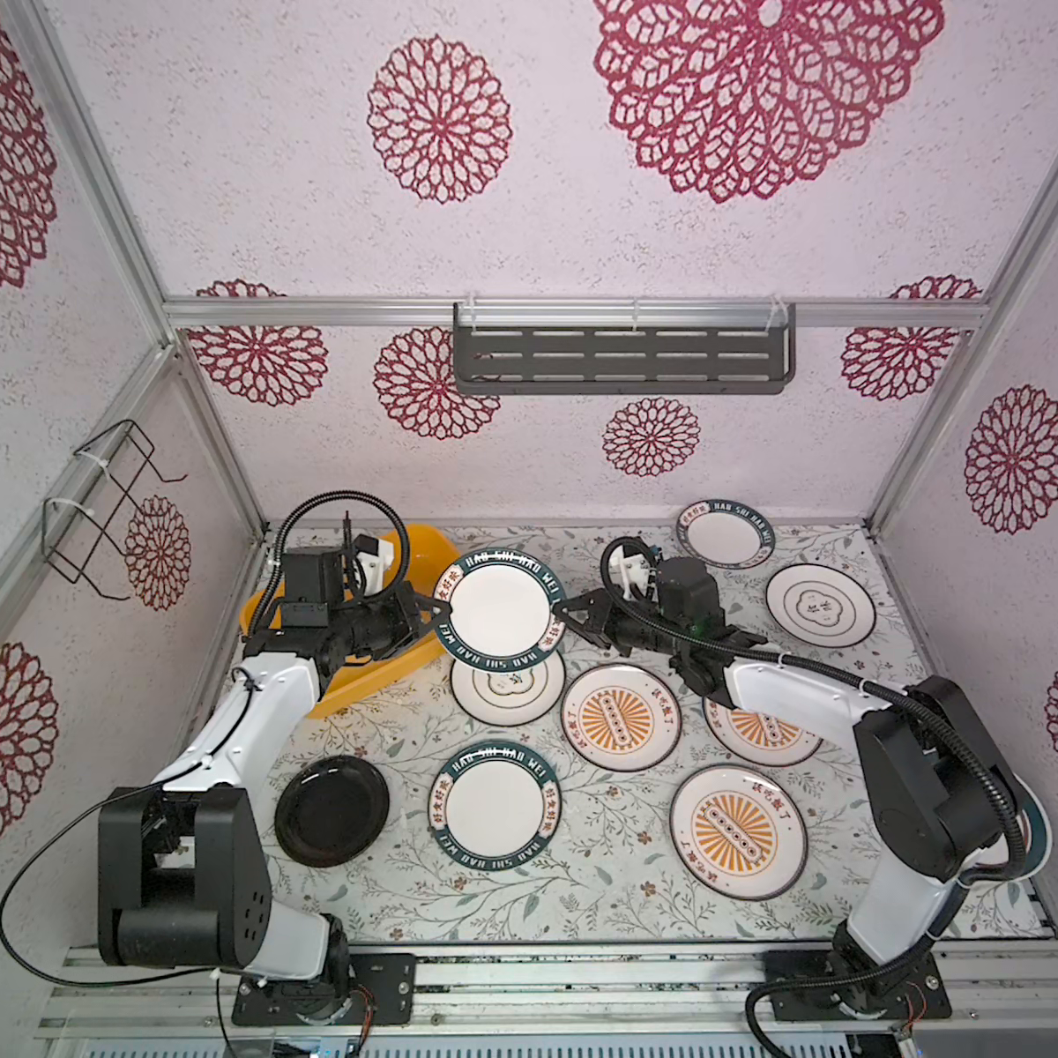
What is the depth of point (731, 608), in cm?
112.4
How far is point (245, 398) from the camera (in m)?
1.077
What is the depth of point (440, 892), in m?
0.827
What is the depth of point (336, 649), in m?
0.660
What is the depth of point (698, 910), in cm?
81.3
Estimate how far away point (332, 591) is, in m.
0.703
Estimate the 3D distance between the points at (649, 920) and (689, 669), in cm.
33.5
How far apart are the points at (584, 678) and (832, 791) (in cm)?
38.2
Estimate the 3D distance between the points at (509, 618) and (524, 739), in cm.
20.6
